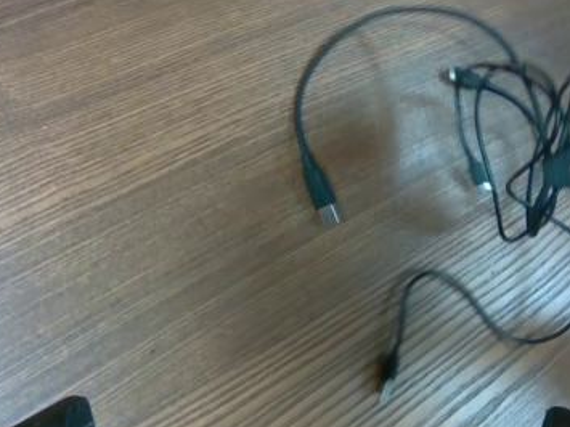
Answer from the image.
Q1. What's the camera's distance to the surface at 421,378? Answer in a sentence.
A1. Seen from the camera, the surface at 421,378 lies at a depth of 14.2 inches.

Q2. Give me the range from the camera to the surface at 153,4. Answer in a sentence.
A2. In this image, the depth of the surface at 153,4 is roughly 12.8 inches.

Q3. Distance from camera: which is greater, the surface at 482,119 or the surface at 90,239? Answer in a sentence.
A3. In this photo, of the surface at 482,119 and the surface at 90,239, the more distant one is the surface at 482,119.

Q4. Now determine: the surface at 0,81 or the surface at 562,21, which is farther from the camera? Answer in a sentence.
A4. Ranking the surface at 0,81 and the surface at 562,21 by depth, the farther comes out as the surface at 562,21.

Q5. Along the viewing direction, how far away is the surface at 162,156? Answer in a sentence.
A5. The surface at 162,156 lies at roughly 12.5 inches from the camera.

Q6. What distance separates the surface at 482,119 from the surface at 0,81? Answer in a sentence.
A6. A string stretched from the surface at 482,119 to the surface at 0,81 would measure 12.8 inches.

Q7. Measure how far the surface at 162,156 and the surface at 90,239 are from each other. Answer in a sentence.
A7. The 3D distance between the surface at 162,156 and the surface at 90,239 comes to 2.5 inches.

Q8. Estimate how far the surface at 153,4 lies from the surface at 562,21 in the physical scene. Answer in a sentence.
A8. The surface at 562,21 and the surface at 153,4 sit about 13.6 inches from each other.

